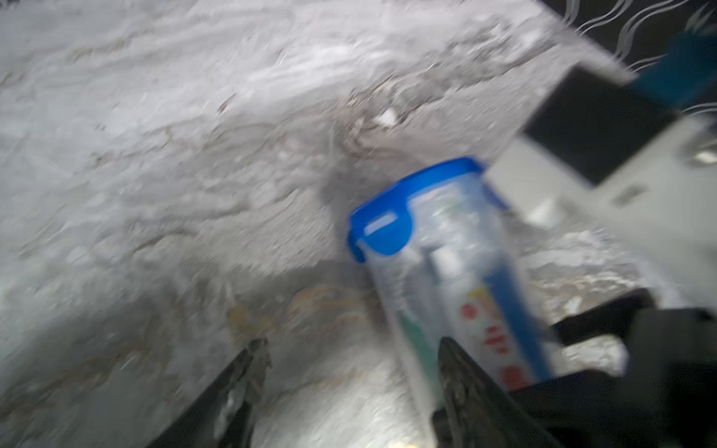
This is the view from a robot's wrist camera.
(1) Which of pixel column 286, row 379 and pixel column 338, row 203 is at the front, depth-wise?
Solution: Pixel column 286, row 379 sits closer.
(2) Estimate how far from the lens pixel column 454, row 64 is. In m, please.
Solution: Close to 0.269 m.
(3) is pixel column 400, row 174 further away than 0.1 m from cam
Yes or no?
Solution: yes
(4) Which of these is closer to the viewer: pixel column 241, row 156 or pixel column 167, row 319?
Solution: pixel column 167, row 319
